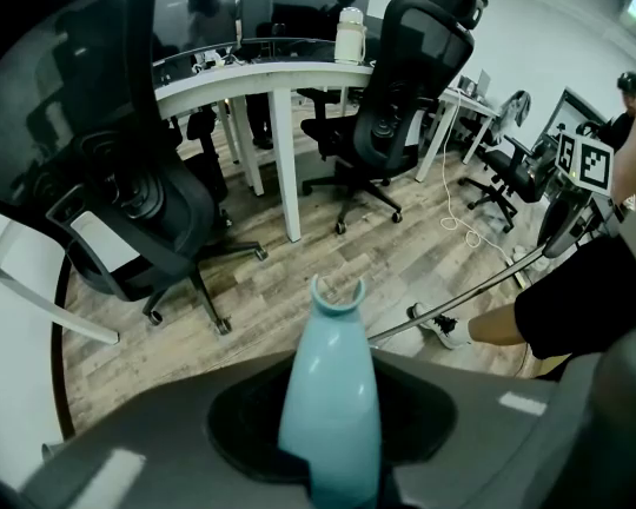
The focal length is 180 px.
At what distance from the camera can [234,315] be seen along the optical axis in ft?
2.332

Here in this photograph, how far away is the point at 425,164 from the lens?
3.977 ft

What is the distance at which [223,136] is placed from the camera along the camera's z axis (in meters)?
1.887

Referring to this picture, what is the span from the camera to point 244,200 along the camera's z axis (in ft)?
3.692

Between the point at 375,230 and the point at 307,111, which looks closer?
the point at 375,230

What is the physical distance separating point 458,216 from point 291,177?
1274mm

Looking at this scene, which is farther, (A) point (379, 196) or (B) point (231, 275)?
(A) point (379, 196)

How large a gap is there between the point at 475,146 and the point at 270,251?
8.570ft

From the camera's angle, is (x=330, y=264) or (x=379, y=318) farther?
(x=330, y=264)

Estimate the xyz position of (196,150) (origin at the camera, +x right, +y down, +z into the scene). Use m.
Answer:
(-1.447, -1.237, 1.717)

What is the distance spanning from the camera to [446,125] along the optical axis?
0.911m

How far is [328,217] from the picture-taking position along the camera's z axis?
1050 mm

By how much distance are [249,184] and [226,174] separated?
1.015 feet

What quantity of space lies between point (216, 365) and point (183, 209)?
599 mm

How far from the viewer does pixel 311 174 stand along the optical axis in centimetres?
125.3

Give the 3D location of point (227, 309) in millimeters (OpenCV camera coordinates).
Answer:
(-401, 240, 723)

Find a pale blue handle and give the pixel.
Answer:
(330,350)

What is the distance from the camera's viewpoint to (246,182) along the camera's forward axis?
4.100 ft
